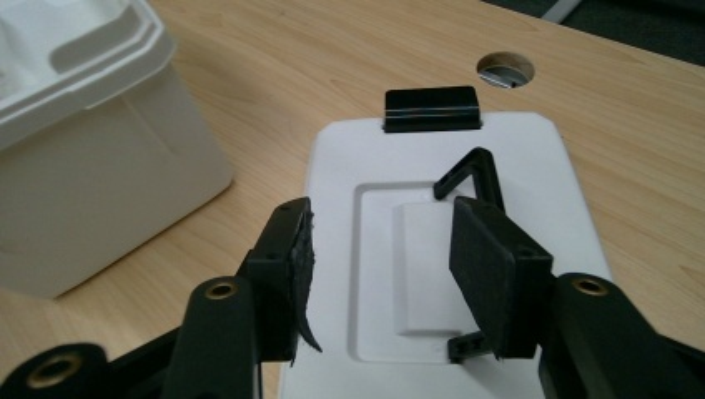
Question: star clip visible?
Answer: nope

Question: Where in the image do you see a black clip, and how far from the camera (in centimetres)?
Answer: column 431, row 107, 25.4 centimetres

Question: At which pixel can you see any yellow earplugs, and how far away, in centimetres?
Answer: I can't spot any yellow earplugs.

